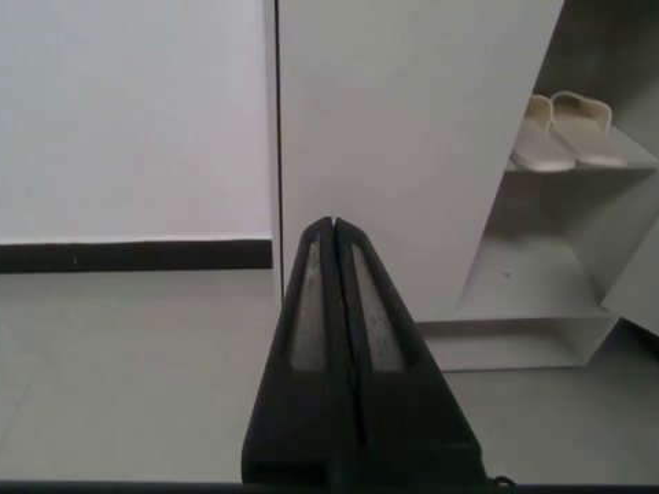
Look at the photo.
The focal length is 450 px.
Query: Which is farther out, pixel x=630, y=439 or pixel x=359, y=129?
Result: Pixel x=630, y=439
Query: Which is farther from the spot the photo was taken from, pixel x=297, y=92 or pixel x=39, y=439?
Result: Pixel x=39, y=439
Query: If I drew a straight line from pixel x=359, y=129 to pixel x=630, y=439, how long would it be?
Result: 59.5 cm
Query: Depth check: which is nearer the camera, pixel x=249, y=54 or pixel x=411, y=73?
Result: Pixel x=411, y=73
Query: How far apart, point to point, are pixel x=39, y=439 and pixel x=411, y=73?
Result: 64.8 cm
